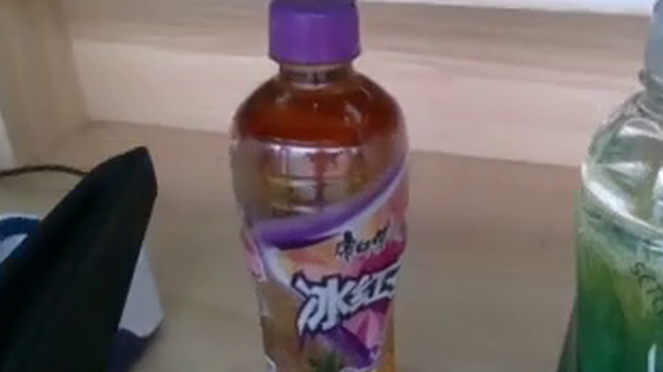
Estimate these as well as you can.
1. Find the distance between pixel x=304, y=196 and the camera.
I'd estimate 9.1 inches.
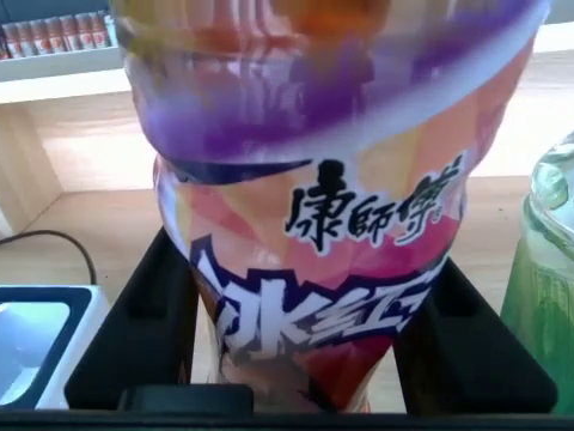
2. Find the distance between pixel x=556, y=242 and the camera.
I'd estimate 5.1 inches.
